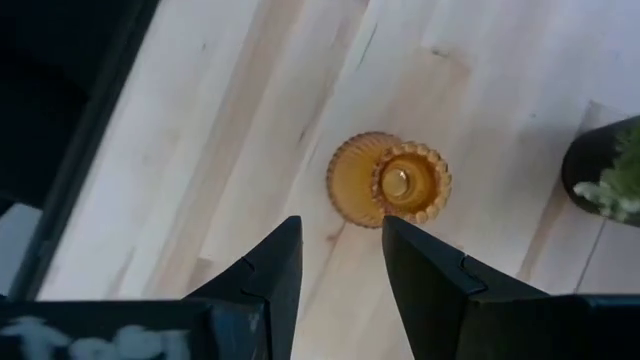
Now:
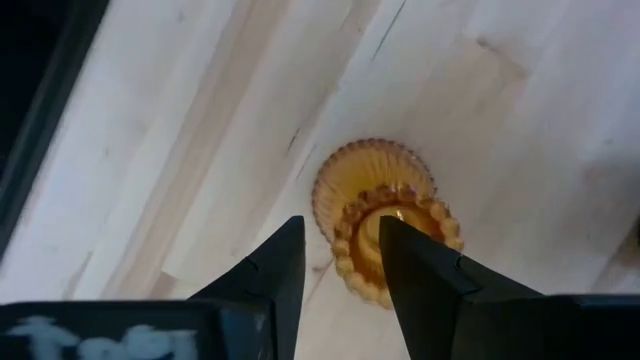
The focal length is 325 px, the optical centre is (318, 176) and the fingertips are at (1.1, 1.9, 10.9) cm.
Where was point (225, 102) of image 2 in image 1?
[244, 110]
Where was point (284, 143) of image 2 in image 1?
[295, 139]
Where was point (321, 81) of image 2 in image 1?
[319, 89]
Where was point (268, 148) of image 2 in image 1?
[282, 145]
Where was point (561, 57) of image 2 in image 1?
[491, 59]
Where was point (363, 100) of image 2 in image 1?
[354, 101]
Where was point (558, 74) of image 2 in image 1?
[491, 71]
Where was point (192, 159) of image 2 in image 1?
[220, 159]
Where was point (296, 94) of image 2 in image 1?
[301, 100]
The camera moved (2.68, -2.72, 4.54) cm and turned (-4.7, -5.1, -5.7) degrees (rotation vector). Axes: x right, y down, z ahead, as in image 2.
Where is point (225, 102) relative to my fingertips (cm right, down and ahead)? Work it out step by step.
In image 1: (244, 110)
Lens distortion: small
With the camera's turn undone = (244, 110) rotated by (4.7, 5.1, 5.7) degrees = (281, 77)
Parallax in x = 281 - 225 = 56 px
Pixels from centre = 281 - 318 = -37 px
Depth = (focal length * move right - pixels from centre * move ahead) / parallax = (325 * 2.68 - (-37) * 4.54) / 56 = (871 - (-167.98)) / 56 = 1038.98 / 56 = 18.6 cm
Right of the camera = (x - centre x) * depth / focal length = (225 - 318) * 18.6 / 325 = -5.3 cm
Down from the camera = (y - centre y) * depth / focal length = (102 - 176) * 18.6 / 325 = -4.2 cm
Offset = (right, down, depth) - fingertips = (-5.3, -4.2, 18.6) - (1.1, 1.9, 10.9) = (-6.4, -6.1, 7.7) cm
Would closing now pinch that exact spot? no
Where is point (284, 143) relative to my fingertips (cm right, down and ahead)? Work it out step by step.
In image 1: (295, 139)
Lens distortion: small
With the camera's turn undone = (295, 139) rotated by (4.7, 5.1, 5.7) degrees = (329, 111)
Parallax in x = 329 - 284 = 45 px
Pixels from centre = 329 - 318 = 11 px
Depth = (focal length * move right - pixels from centre * move ahead) / parallax = (325 * 2.68 - 11 * 4.54) / 45 = (871 - 49.94) / 45 = 821.06 / 45 = 18.2 cm
Right of the camera = (x - centre x) * depth / focal length = (284 - 318) * 18.2 / 325 = -1.9 cm
Down from the camera = (y - centre y) * depth / focal length = (143 - 176) * 18.2 / 325 = -1.8 cm
Offset = (right, down, depth) - fingertips = (-1.9, -1.8, 18.2) - (1.1, 1.9, 10.9) = (-3.0, -3.7, 7.3) cm
Would closing now pinch that exact spot? no
